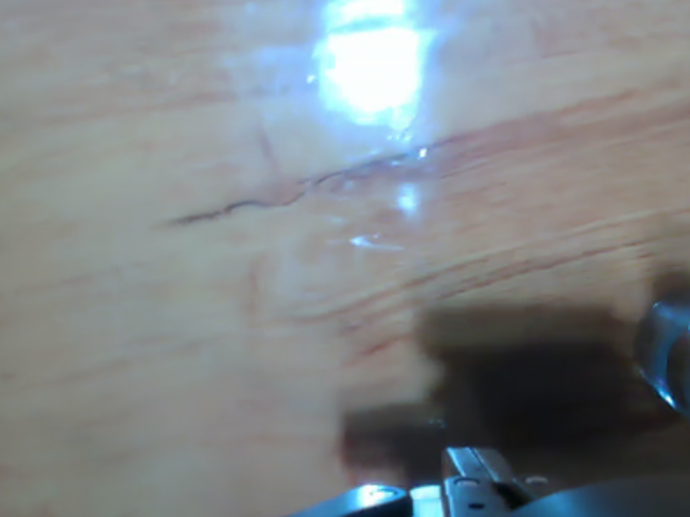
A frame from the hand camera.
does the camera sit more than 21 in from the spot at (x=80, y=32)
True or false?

False

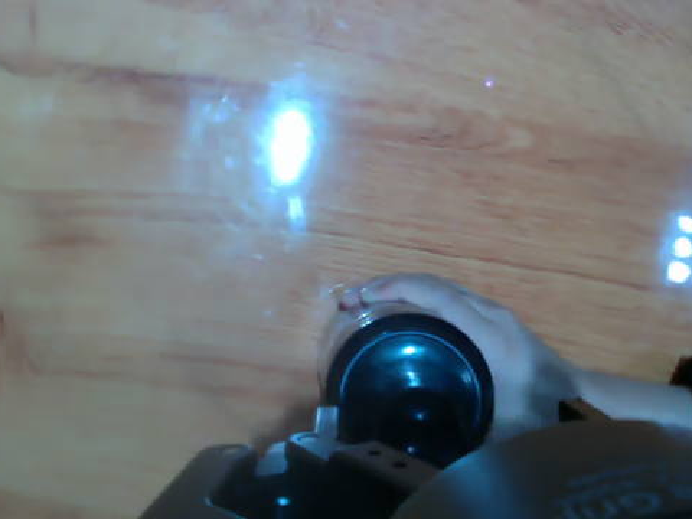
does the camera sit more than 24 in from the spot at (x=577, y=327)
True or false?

False

